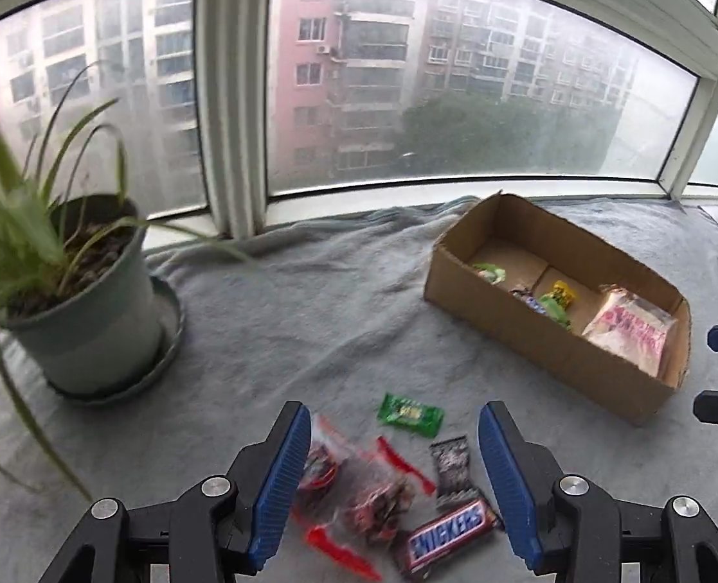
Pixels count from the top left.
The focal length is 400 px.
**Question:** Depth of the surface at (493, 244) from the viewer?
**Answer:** 44.9 centimetres.

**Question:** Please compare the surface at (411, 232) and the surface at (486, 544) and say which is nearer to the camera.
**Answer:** The surface at (486, 544).

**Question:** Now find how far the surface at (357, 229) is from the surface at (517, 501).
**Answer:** 39.7 centimetres.

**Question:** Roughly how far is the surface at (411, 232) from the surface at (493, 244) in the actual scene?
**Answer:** 10.0 centimetres.

